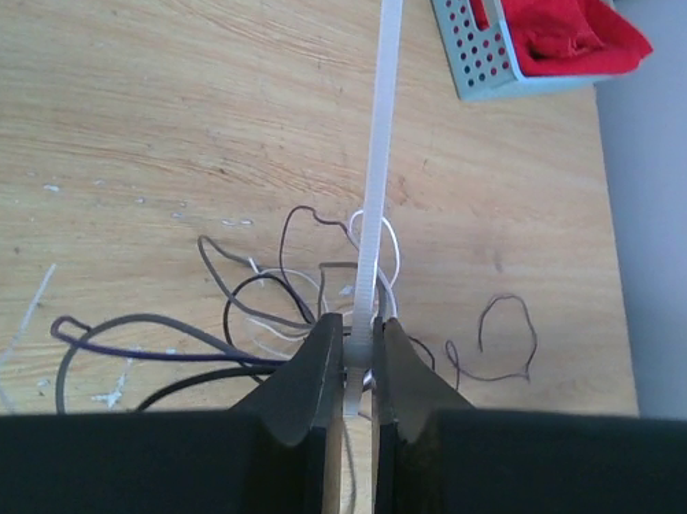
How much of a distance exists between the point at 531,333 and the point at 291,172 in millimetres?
359

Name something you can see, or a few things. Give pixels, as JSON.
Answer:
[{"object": "zip tie", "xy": [379, 143]}]

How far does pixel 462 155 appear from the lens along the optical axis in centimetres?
59.1

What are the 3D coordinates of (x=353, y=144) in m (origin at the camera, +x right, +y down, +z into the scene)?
(0.009, -0.102, 0.490)

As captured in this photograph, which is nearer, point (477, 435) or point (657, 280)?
point (477, 435)

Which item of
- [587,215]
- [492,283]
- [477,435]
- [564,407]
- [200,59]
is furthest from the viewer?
[587,215]

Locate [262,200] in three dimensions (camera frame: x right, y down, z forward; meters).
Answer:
(-0.063, -0.044, 0.421)

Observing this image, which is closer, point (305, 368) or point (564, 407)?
point (305, 368)

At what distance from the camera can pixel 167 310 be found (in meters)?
0.36

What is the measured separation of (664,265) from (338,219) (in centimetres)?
61.0

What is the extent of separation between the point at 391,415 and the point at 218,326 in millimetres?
318

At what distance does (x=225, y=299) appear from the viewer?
38.8cm

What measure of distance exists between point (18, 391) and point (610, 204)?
31.28 inches

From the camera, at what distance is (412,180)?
533mm

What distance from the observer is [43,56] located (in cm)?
33.6

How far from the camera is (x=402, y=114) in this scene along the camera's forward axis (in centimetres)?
53.8

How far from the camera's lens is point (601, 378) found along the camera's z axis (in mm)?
714

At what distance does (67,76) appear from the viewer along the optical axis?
0.34 meters
